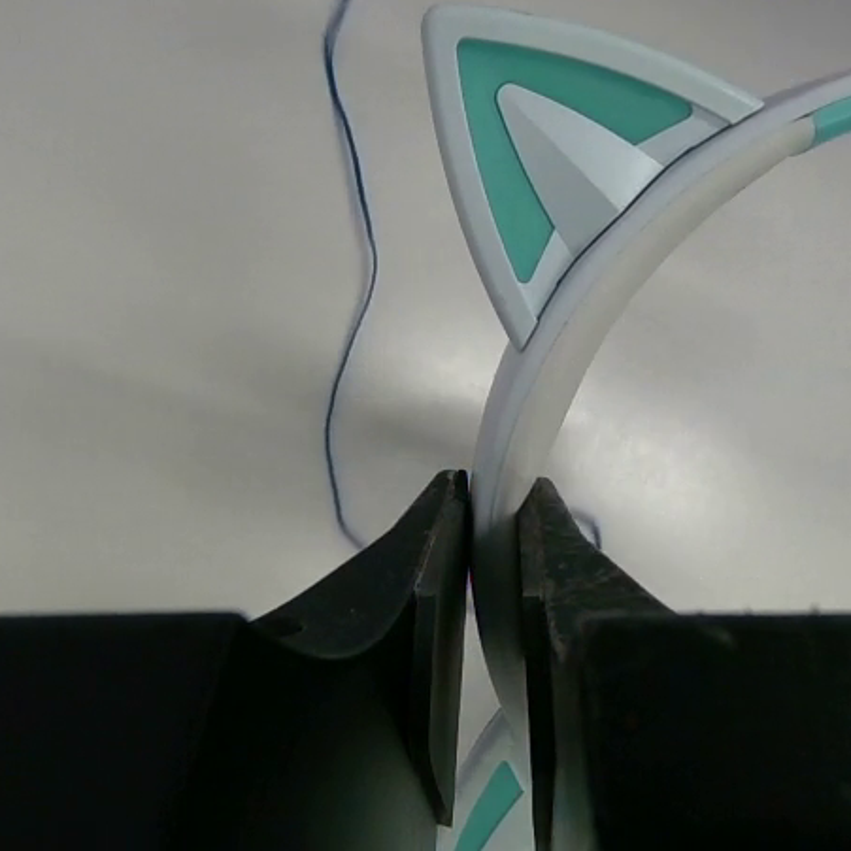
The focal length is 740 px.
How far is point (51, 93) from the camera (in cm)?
27.2
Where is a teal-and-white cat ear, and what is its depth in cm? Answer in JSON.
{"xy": [559, 116], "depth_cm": 11.2}
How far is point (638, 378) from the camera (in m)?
0.335
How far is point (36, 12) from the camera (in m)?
0.274
